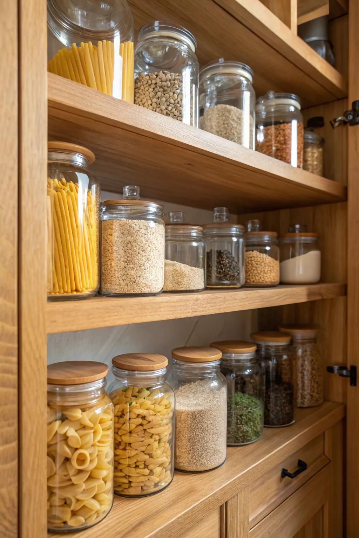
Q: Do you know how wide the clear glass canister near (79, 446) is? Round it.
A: roughly 9 cm
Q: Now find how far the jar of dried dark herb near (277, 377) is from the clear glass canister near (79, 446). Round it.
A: Roughly 61 cm in a straight line.
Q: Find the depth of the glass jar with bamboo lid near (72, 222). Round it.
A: Looks like 76 cm.
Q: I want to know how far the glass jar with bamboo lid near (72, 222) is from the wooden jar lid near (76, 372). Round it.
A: That's roughly 23 cm.
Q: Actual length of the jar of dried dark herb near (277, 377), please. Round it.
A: 21 cm end to end.
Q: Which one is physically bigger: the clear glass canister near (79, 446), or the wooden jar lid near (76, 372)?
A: The clear glass canister, by longest dimension.
